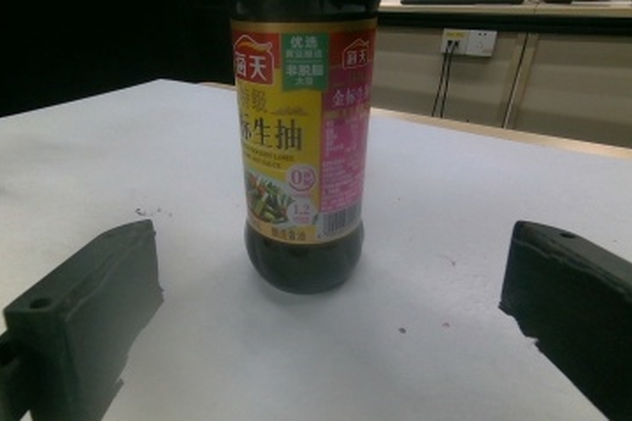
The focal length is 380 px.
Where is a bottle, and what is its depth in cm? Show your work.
Position in the image: (302, 149)
Edges: (243, 147), (366, 147)
Apparent span = 366 − 243 = 123 px
Actual span ≈ 5.5 cm
Depth = focal length × actual span / apparent span = 380 × 5.5 / 123 = 17.0 cm
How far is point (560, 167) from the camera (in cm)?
33.3
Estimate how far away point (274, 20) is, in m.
0.136
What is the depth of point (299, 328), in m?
0.182
